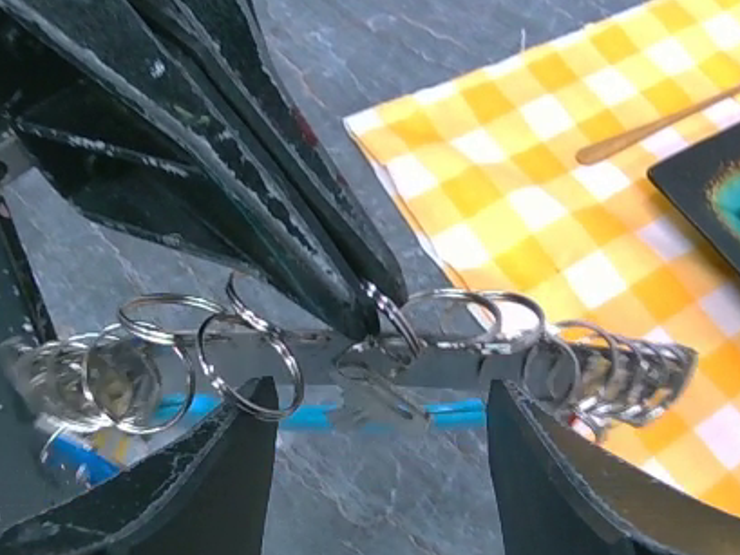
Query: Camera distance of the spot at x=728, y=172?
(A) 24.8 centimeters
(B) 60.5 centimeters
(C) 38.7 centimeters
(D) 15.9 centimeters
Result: (C)
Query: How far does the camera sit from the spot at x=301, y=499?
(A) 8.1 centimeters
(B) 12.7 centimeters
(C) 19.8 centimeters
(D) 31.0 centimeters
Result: (D)
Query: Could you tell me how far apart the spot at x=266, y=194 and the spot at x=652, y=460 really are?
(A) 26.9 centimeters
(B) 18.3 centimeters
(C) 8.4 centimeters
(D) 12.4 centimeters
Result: (A)
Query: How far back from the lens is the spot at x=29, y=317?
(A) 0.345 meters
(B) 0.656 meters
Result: (A)
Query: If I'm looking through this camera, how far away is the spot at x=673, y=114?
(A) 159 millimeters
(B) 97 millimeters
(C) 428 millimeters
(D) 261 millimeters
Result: (C)
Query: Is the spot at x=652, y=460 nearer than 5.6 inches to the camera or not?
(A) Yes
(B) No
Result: (B)
